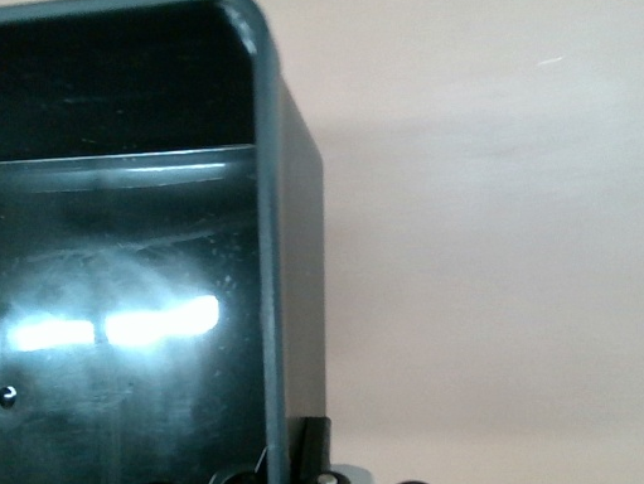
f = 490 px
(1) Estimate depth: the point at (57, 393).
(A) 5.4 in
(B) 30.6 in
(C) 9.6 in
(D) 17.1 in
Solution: (C) 9.6 in
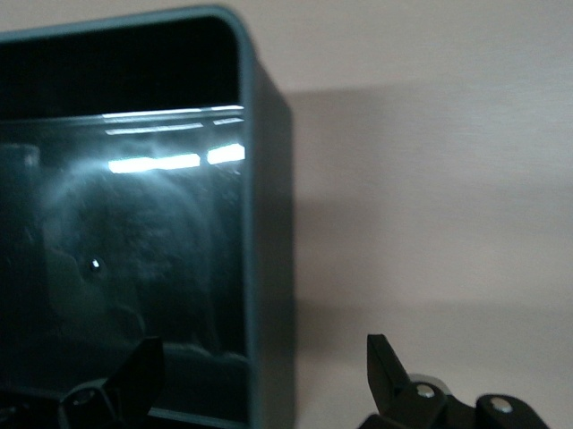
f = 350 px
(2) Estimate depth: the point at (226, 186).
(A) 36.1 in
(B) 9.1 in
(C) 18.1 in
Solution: (B) 9.1 in
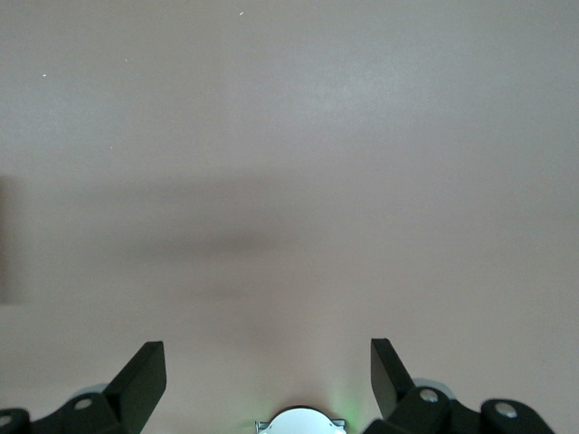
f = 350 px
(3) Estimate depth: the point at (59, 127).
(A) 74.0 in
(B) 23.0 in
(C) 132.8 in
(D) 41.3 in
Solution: (B) 23.0 in
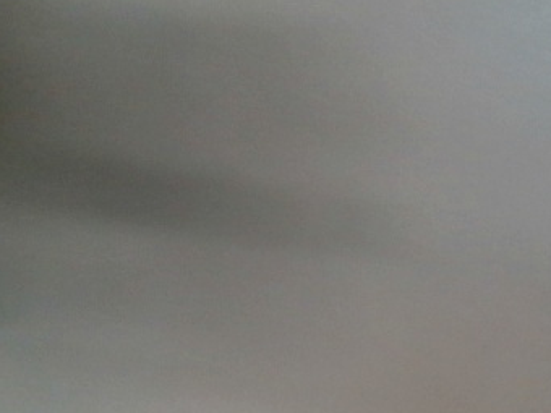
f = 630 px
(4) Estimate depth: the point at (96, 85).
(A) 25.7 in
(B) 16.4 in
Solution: (B) 16.4 in
